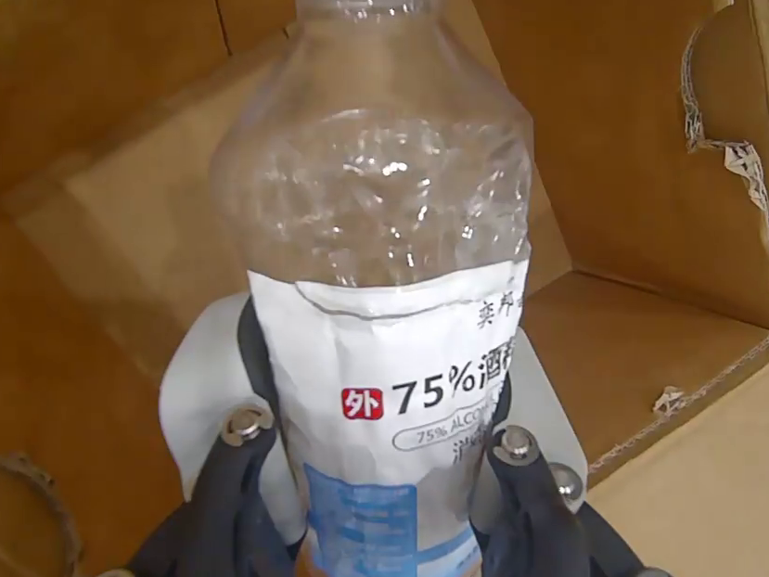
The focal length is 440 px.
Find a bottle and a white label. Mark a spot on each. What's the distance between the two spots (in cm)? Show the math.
Bottle: at (371, 180), depth ≈ 7.1 cm
White label: at (388, 381), depth ≈ 8.6 cm
Gap in the image plane ≈ 3.4 cm
Depth gap = 8.6 - 7.1 = 1.5 cm
Total distance = √(gap in the image plane² + depth gap²) = √(3.4² + 1.5²) = 3.7 cm
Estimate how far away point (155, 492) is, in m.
0.213
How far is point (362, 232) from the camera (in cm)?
7.4
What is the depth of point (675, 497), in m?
0.179
